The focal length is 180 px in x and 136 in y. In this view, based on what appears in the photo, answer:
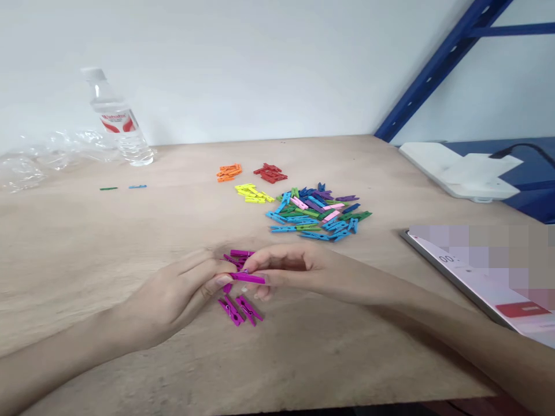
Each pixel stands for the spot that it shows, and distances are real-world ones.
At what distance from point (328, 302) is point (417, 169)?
438 millimetres

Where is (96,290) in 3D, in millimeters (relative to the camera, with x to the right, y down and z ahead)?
(-219, 137, 178)

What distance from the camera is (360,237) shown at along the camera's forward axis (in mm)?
311

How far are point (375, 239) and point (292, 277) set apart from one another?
0.19 m

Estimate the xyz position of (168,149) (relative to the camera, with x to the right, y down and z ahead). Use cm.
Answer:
(-29.0, -21.2, 43.5)

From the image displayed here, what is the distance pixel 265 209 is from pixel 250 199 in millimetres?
37

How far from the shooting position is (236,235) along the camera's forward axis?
0.27 metres

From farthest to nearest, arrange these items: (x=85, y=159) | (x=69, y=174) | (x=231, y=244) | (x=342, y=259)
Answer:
1. (x=85, y=159)
2. (x=69, y=174)
3. (x=231, y=244)
4. (x=342, y=259)

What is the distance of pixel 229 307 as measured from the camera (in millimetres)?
194

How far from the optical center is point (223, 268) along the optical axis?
158 millimetres

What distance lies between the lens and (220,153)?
44.4 centimetres

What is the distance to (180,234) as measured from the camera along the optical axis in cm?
25.5

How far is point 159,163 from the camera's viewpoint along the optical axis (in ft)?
1.24

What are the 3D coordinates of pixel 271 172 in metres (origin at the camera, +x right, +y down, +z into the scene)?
(-0.015, -0.099, 0.399)

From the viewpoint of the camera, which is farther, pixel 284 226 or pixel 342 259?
pixel 284 226

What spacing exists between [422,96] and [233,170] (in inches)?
19.56

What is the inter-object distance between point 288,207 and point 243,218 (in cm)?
8.0

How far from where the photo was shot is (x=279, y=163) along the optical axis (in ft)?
1.44

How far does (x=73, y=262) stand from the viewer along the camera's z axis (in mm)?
189

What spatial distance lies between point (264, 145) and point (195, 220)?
14.02 inches

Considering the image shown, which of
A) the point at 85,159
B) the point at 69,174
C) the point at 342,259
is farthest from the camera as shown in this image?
the point at 85,159

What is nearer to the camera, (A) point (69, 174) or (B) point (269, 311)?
(B) point (269, 311)
